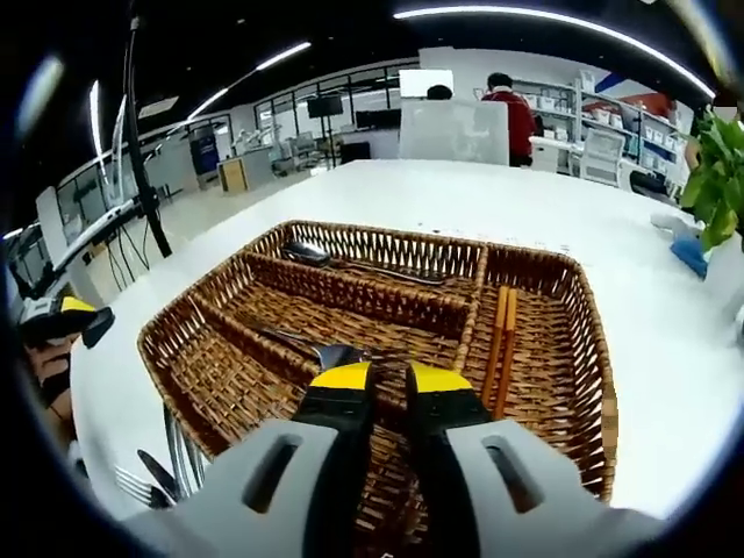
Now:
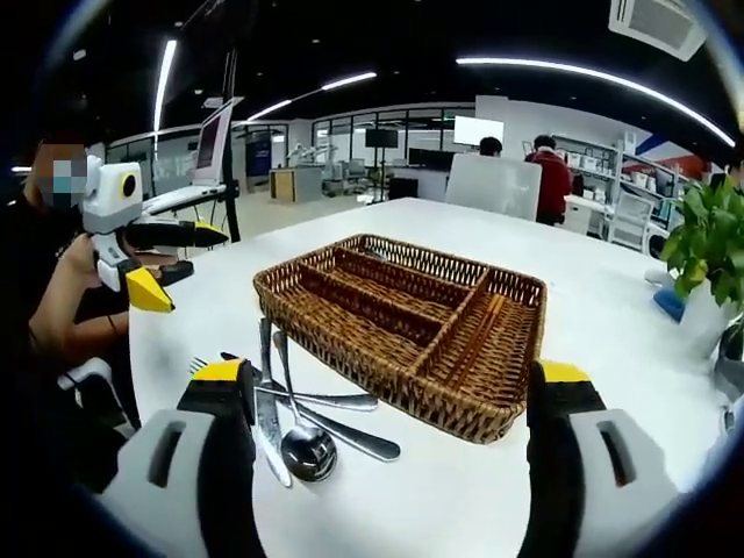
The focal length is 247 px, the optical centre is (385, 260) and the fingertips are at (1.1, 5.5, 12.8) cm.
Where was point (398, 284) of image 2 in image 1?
[341, 300]
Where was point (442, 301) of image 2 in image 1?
[418, 323]
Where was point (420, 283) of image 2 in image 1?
[375, 297]
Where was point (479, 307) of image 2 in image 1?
[482, 319]
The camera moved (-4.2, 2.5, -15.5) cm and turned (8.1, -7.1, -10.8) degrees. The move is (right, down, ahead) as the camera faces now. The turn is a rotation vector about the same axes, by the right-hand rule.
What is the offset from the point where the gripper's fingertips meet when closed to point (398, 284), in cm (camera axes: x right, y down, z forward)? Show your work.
Match in image 1: (341, 300)
Lens distortion: small
Corrected for the turn = (341, 300) rotated by (-8.1, 7.1, 10.8) degrees = (361, 329)
Parallax in y = 329 - 284 = 45 px
Pixels from centre = 329 - 260 = 69 px
Depth = (focal length * move down - pixels from centre * move ahead) / parallax = (247 * 2.5 - 69 * (-15.5)) / 45 = (617.5 - (-1069.5)) / 45 = 1687 / 45 = 37.5 cm
Right of the camera = (x - centre x) * depth / focal length = (398 - 385) * 37.5 / 247 = 2.0 cm
Down from the camera = (y - centre y) * depth / focal length = (284 - 260) * 37.5 / 247 = 3.6 cm
Offset = (right, down, depth) - fingertips = (2.0, 3.6, 37.5) - (1.1, 5.5, 12.8) = (0.9, -1.9, 24.7) cm
Would closing now pinch that exact spot? no
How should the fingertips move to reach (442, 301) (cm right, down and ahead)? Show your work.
Match in image 1: (418, 323)
Lens distortion: small
Corrected for the turn = (418, 323) rotated by (-8.1, 7.1, 10.8) degrees = (435, 372)
Parallax in y = 372 - 301 = 71 px
Pixels from centre = 372 - 260 = 112 px
Depth = (focal length * move down - pixels from centre * move ahead) / parallax = (247 * 2.5 - 112 * (-15.5)) / 71 = (617.5 - (-1736)) / 71 = 2353.5 / 71 = 33.1 cm
Right of the camera: about 7.9 cm
Down from the camera: about 5.8 cm
Offset = (right, down, depth) - fingertips = (7.9, 5.8, 33.1) - (1.1, 5.5, 12.8) = (6.8, 0.3, 20.3) cm
Would closing now pinch that exact spot? no
